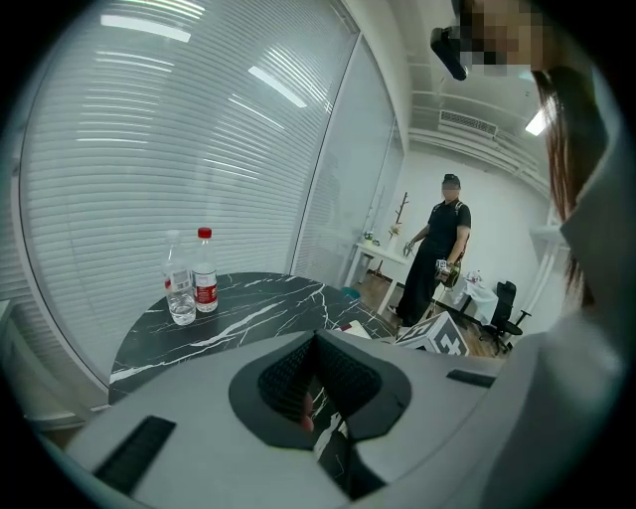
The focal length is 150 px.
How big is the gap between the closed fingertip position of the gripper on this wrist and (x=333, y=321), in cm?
39.7

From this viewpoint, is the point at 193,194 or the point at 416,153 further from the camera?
the point at 416,153

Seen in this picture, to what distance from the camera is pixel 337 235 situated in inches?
48.65

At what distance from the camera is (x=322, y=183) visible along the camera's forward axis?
815mm

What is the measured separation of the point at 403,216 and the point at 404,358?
2.951 metres

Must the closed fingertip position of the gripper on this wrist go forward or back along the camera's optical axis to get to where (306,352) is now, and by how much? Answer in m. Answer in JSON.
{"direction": "back", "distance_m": 0.020}

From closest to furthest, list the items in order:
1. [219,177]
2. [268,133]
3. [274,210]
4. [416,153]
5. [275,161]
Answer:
1. [219,177]
2. [268,133]
3. [275,161]
4. [274,210]
5. [416,153]

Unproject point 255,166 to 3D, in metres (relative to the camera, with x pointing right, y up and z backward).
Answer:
(-0.236, 0.332, -0.496)

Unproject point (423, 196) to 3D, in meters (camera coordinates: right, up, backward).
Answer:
(1.895, 1.044, -2.274)

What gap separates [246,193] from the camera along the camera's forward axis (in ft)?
1.699

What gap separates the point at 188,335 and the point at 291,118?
0.818 m

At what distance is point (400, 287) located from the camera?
8.855 ft

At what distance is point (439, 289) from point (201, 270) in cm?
334.2

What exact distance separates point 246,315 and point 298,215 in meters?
0.566

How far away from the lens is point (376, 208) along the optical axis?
6.054 ft

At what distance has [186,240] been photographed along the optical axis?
402 millimetres

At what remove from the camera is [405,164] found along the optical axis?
7.533 feet

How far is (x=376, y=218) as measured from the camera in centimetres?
201.8

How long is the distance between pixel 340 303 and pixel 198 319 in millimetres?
483

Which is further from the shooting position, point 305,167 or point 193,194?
point 305,167

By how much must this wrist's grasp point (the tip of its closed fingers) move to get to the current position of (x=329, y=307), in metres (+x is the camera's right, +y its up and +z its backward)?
(0.033, -0.145, -0.427)

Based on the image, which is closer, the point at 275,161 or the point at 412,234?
the point at 275,161

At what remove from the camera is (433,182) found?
2.151 meters

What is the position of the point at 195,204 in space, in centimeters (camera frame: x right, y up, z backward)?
(-39.2, 16.0, -38.6)

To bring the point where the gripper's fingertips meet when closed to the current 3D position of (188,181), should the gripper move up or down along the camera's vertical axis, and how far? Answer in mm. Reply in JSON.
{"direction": "up", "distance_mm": 273}

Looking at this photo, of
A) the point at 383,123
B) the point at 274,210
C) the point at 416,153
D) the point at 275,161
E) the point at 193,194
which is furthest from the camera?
the point at 416,153

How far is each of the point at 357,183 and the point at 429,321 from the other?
122.4 cm
